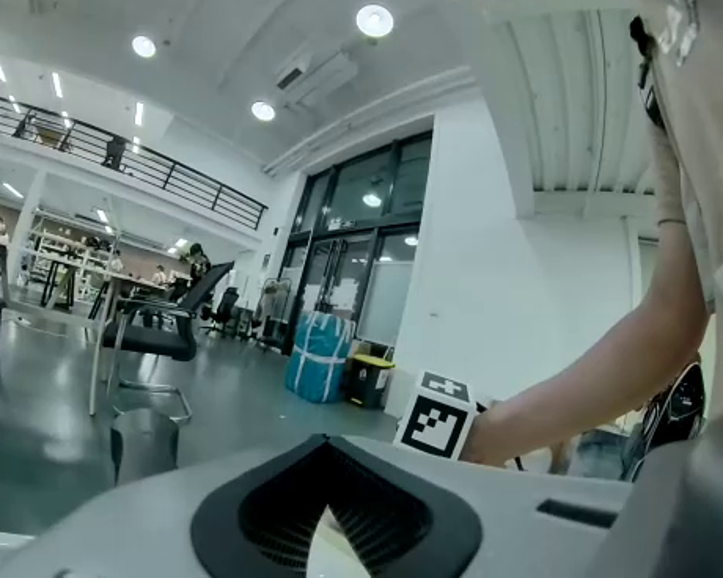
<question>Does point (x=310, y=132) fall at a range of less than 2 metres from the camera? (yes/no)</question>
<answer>No.</answer>
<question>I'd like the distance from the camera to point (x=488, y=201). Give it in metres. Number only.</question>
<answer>2.700</answer>
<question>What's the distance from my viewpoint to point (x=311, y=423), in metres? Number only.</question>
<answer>1.653</answer>
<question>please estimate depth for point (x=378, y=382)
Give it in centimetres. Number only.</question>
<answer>248.4</answer>
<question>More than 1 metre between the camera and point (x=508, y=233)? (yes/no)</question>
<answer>Yes.</answer>
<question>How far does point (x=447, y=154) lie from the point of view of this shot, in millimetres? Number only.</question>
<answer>3237</answer>
